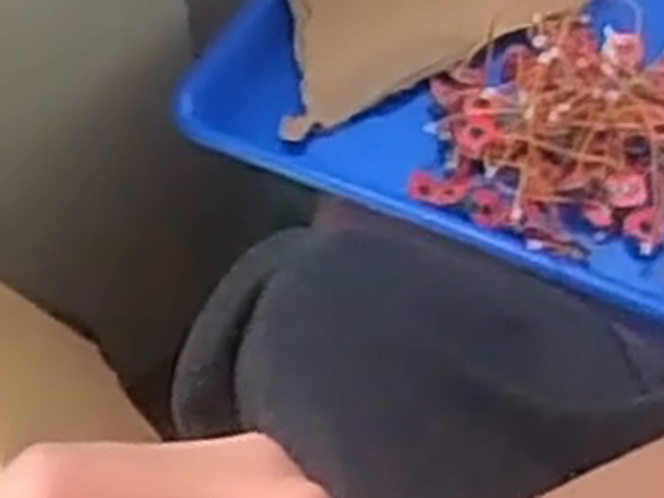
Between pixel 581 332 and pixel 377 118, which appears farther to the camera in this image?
pixel 377 118

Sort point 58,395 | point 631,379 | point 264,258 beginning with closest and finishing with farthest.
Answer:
point 631,379
point 264,258
point 58,395

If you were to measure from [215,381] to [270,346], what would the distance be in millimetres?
74

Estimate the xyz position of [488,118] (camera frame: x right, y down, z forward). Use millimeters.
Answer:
(81, -67, 718)

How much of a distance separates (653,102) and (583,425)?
28.0 centimetres

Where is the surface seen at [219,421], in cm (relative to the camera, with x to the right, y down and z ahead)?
(-4.4, 6.8, 55.8)

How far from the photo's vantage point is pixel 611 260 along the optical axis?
686mm

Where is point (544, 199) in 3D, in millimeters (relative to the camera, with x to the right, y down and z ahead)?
(106, -25, 698)

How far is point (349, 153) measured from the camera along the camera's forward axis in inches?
28.26

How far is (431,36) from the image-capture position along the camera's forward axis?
0.76m

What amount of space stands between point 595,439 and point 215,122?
1.047 ft

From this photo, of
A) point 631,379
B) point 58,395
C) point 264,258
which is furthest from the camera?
point 58,395

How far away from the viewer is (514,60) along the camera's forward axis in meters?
0.74

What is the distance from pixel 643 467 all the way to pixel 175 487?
18.2 centimetres

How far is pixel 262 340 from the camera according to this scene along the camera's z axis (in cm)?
49.7

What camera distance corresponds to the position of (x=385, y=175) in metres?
0.71

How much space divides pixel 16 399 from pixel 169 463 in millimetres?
362

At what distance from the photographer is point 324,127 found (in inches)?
28.85

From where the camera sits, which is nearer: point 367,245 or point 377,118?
point 367,245

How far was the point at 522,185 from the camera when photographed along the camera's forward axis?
0.69 meters

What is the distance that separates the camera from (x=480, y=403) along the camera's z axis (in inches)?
18.25

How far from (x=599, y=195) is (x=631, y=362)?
0.689 feet

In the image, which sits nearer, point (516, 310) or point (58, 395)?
point (516, 310)
